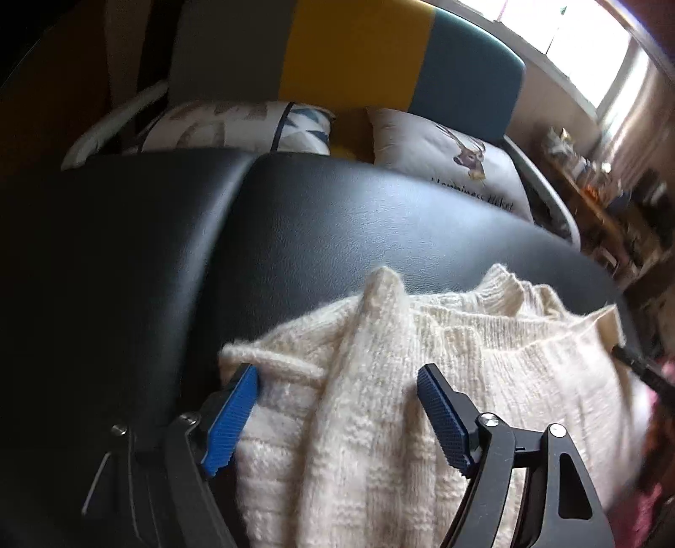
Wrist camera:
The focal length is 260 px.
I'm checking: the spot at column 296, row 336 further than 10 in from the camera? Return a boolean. False
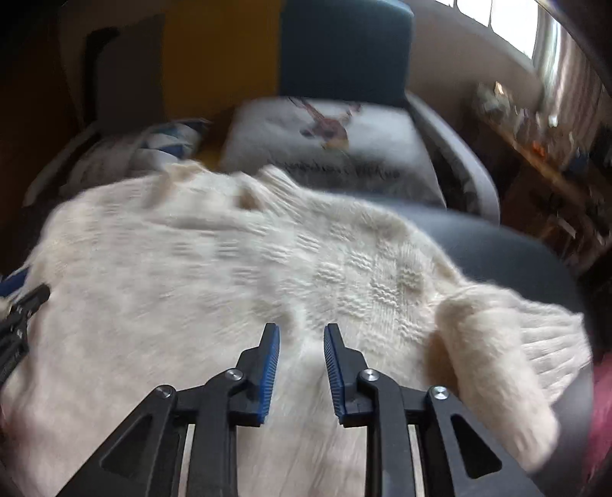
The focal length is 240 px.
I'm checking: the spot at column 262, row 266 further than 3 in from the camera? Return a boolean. True
